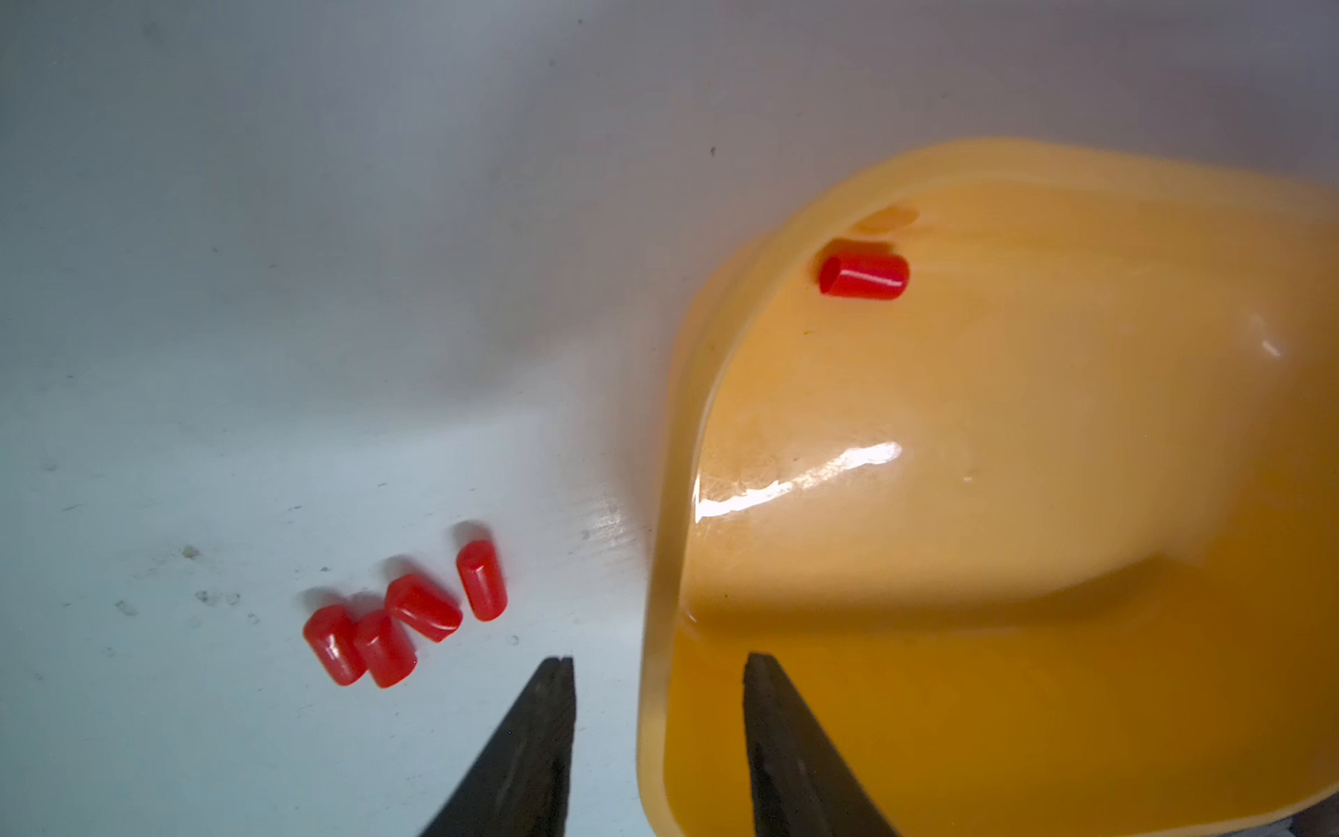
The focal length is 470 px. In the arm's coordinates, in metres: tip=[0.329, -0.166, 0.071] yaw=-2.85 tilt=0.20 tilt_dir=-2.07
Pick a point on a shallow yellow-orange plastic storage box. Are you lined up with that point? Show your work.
Shallow yellow-orange plastic storage box: pixel (1001, 501)
Spot straight below the gripper: (635, 512)
Gap right in the picture ≈ 0.132 m
Gap up in the picture ≈ -0.005 m (as if seen from straight overhead; perspective puts the point's pixel above the landing spot)
Picture right, in the arm's axes = (cos(yaw), sin(yaw)) = (cos(-2.85), sin(-2.85)) = (-0.958, -0.287)
Picture up, in the arm's axes = (-sin(yaw), cos(yaw)) = (0.287, -0.958)
Move = gap right × picture right + gap up × picture up = 0.132 × (-0.958, -0.287) + (-0.005) × (0.287, -0.958) = (-0.128, -0.033) m
Target = tip + move = (0.329, -0.166) + (-0.128, -0.033) = (0.201, -0.199) m
Length of the move = √((-0.128)² + (-0.033)²) = 0.132 m
Lined up (within 0.02 m)? 0.132 ≥ 0.02, so no
